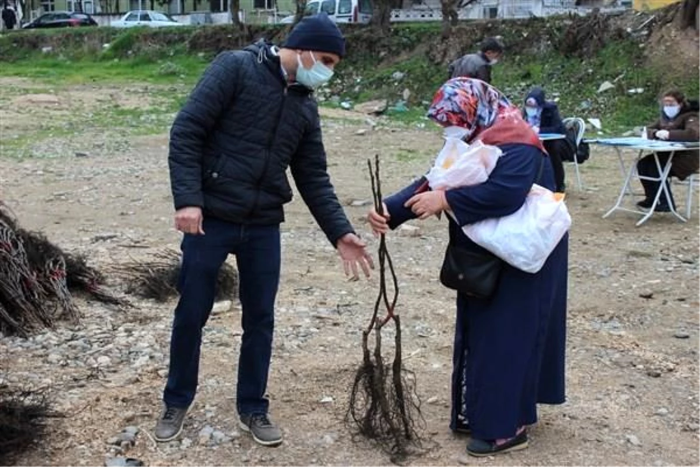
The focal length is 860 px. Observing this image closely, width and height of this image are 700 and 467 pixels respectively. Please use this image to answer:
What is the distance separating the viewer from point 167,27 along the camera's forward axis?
29641 mm

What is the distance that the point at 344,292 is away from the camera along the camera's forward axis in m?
5.78

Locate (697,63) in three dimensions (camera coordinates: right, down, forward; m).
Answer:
(6.69, -3.26, 16.62)

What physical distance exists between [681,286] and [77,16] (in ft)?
131

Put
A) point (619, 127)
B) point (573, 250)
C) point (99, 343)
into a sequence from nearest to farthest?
1. point (99, 343)
2. point (573, 250)
3. point (619, 127)

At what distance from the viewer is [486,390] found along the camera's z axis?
10.8 feet

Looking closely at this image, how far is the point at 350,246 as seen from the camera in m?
3.47

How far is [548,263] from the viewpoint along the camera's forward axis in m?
3.25

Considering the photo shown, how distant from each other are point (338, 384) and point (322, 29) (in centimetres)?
175

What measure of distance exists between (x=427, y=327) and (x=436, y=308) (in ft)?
1.38

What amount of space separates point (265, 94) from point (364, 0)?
28.7 m

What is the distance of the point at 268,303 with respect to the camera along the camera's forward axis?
3346 mm

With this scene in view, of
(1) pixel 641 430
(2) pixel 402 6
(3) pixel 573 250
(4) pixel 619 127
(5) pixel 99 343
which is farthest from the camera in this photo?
(2) pixel 402 6

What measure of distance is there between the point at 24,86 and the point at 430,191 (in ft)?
69.6

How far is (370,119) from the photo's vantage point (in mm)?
16656

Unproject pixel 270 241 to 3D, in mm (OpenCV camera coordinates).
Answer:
(-303, 30, 3289)

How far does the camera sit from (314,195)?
351 cm

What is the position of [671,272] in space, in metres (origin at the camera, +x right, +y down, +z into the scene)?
(2.41, 0.30, 6.48)

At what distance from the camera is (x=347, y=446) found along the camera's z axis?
11.4 ft

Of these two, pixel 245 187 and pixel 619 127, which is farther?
pixel 619 127

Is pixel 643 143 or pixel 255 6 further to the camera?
pixel 255 6

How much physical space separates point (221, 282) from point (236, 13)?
75.9ft

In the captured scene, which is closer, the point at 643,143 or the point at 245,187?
the point at 245,187
